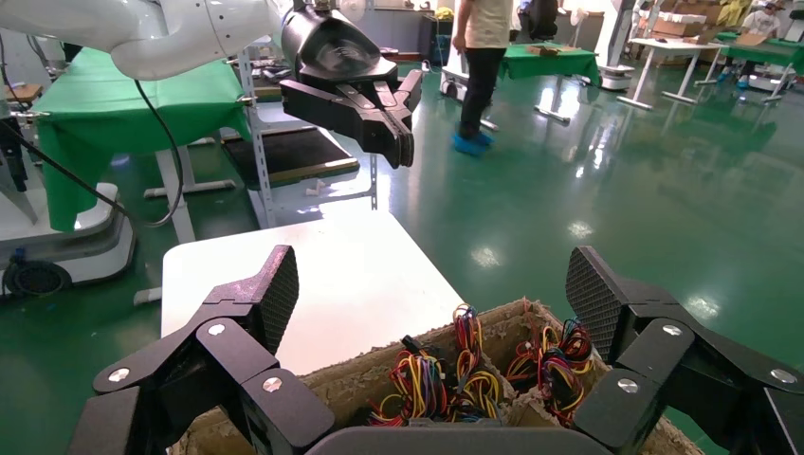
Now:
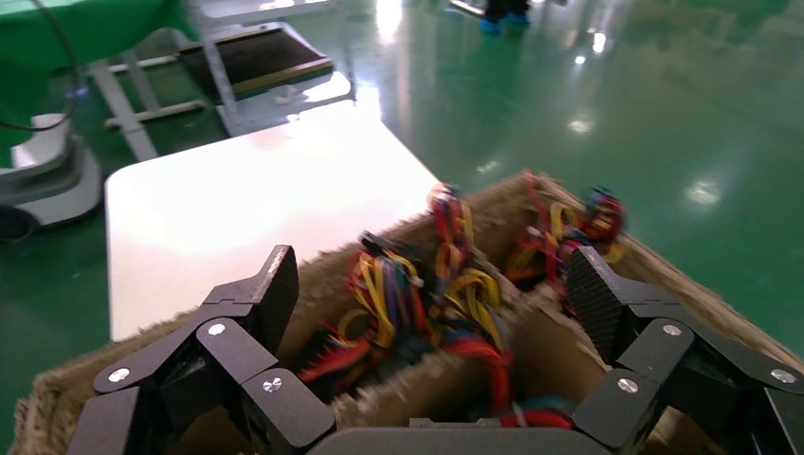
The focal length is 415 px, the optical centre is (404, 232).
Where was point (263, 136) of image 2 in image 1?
[299, 229]
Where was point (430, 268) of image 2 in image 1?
[452, 366]
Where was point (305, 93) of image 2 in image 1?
[331, 187]
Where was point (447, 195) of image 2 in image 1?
[466, 312]
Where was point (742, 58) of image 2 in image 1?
[726, 185]
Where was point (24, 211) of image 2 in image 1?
[61, 268]
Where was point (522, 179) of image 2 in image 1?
[520, 303]
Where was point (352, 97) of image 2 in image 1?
[372, 194]
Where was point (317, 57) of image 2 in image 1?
[345, 156]
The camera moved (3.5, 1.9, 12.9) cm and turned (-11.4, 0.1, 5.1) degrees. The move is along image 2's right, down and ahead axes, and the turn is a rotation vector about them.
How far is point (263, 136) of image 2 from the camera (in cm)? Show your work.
Match in image 1: (299, 229)
Lens distortion: small
Without the rotation = (299, 229) rotated by (11.4, -0.1, -5.1) degrees = (293, 155)
Shift in x = 293 − 263 = 30 px
Pixels from centre = 293 − 404 = -111 px
Depth = (focal length × move right − pixels from centre × move ahead) / shift = (415 × 3.5 − (-111) × 12.9) / 30 = (1452.5 − (-1431.9)) / 30 = 2884.4 / 30 = 96.1 cm
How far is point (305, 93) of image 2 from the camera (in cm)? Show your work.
Match in image 1: (331, 187)
Lens distortion: small
Without the rotation = (331, 187) rotated by (11.4, -0.1, -5.1) degrees = (320, 108)
Shift in x = 320 − 305 = 15 px
Pixels from centre = 320 − 404 = -84 px
Depth = (focal length × move right − pixels from centre × move ahead) / shift = (415 × 3.5 − (-84) × 12.9) / 15 = (1452.5 − (-1083.6)) / 15 = 2536.1 / 15 = 169.1 cm
